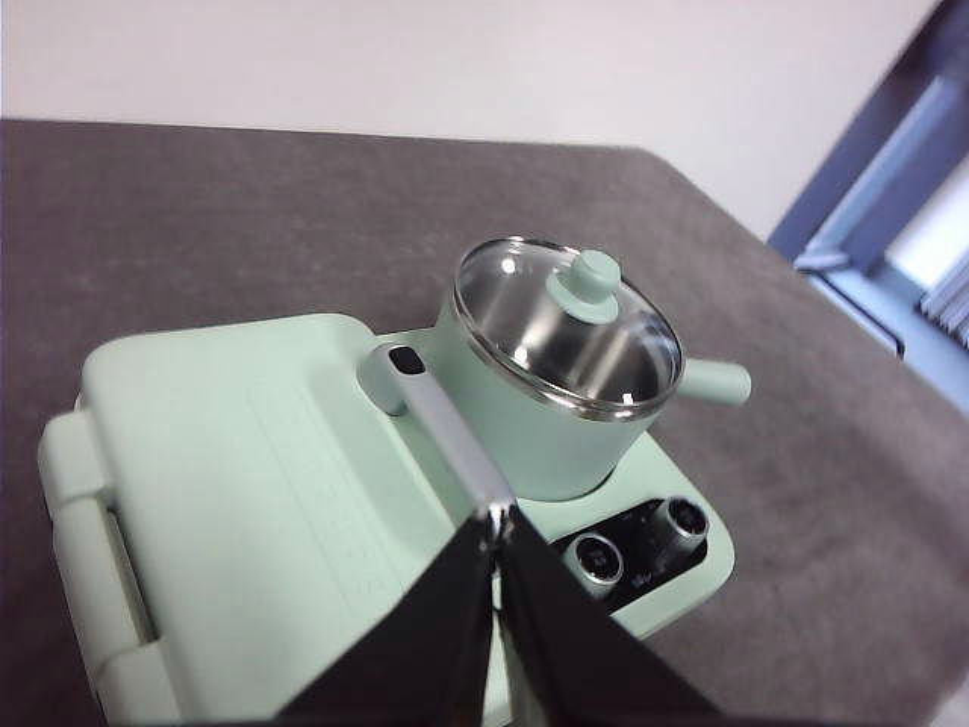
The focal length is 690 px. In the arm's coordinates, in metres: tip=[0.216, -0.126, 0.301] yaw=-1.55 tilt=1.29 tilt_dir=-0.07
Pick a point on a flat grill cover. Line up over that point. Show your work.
Flat grill cover: at (259, 485)
Spot straight below the gripper: below the picture
Offset right in the picture ≈ -0.065 m
Offset up in the picture ≈ 0.149 m
Picture right, in the arm's axes = (cos(yaw), sin(yaw)) = (cos(-1.55), sin(-1.55)) = (0.021, -1.000)
Picture up, in the arm's axes = (-sin(yaw), cos(yaw)) = (1.000, 0.021)
Move = offset right × picture right + offset up × picture up = -0.065 × (0.021, -1.000) + 0.149 × (1.000, 0.021) = (0.148, 0.068) m
New position = tip + move = (0.216, -0.126) + (0.148, 0.068) = (0.364, -0.058) m
Distance to move = √(0.148² + 0.068²) = 0.163 m
Lined up already (within 0.02 m)? 0.163 ≥ 0.02, so no
